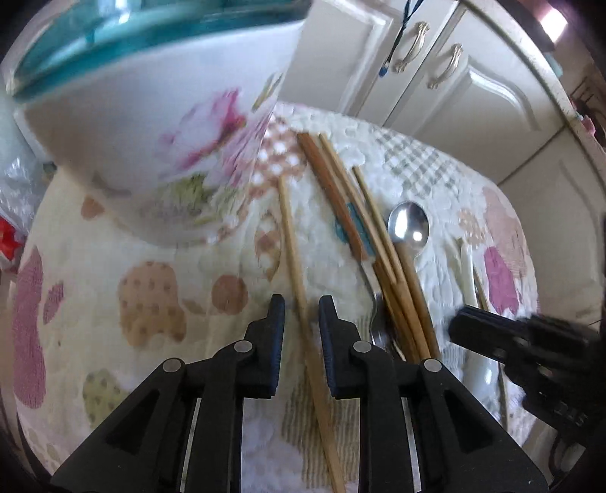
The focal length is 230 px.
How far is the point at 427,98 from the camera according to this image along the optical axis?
315 millimetres

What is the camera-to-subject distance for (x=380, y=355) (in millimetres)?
73

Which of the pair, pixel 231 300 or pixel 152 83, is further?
pixel 231 300

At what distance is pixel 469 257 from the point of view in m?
0.174

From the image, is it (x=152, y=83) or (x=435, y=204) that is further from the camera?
(x=435, y=204)

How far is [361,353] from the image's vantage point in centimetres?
7.5

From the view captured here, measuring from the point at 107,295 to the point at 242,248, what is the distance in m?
0.092

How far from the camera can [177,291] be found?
11.6cm

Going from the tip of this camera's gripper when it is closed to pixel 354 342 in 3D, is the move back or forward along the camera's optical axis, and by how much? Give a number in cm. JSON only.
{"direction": "back", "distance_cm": 4.8}

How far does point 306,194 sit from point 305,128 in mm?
74

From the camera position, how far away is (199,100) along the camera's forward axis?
0.148 ft

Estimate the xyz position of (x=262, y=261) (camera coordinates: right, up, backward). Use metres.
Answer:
(-0.022, -0.008, -0.134)

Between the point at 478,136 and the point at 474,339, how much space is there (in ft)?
1.654

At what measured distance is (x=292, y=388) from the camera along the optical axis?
0.359 feet

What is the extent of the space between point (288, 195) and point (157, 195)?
0.096 m

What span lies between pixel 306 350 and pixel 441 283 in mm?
119

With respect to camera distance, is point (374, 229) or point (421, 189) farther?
point (421, 189)

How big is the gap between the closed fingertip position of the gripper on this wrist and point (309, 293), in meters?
0.011

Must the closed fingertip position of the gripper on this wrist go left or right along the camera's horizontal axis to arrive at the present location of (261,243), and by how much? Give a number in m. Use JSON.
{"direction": "left", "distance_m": 0.023}

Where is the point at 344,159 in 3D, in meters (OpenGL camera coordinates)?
(0.038, 0.074, -0.183)

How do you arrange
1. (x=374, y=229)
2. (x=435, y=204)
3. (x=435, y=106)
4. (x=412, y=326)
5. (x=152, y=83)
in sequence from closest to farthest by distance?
(x=152, y=83)
(x=412, y=326)
(x=374, y=229)
(x=435, y=204)
(x=435, y=106)

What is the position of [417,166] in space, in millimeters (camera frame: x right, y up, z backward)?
(118, 82, -203)

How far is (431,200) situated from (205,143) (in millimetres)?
201

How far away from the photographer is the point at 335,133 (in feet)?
0.635

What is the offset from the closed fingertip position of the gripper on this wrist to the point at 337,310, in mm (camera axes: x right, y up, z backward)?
(22, -2, -2)

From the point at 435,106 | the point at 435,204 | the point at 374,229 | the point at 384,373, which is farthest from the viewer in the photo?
the point at 435,106

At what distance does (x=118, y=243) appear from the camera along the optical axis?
0.380 ft
